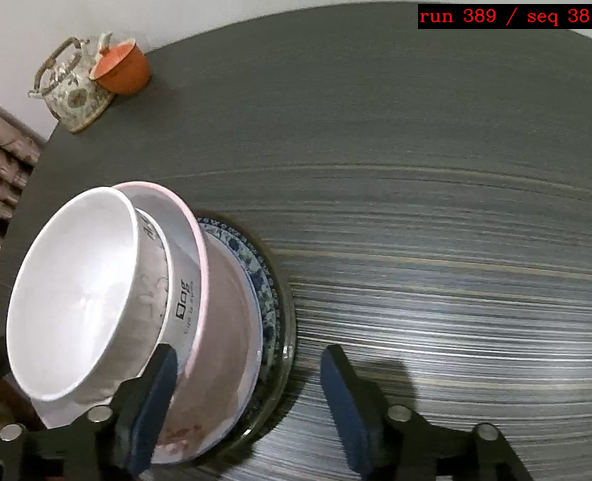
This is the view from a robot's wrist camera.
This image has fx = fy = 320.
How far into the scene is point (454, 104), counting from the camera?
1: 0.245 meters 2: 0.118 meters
1: 0.245 meters
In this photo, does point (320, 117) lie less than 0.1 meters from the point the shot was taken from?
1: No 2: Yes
1: No
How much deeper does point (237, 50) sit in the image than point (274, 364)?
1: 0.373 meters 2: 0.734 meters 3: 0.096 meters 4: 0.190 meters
4: 0.190 meters
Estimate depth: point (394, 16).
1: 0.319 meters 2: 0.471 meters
1: 0.319 meters
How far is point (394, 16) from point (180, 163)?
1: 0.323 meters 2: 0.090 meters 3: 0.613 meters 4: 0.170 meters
1: 0.323 meters
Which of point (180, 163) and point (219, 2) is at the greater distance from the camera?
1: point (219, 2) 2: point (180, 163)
1: point (219, 2)
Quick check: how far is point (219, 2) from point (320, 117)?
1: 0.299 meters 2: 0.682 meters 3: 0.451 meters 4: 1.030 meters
1: 0.299 meters
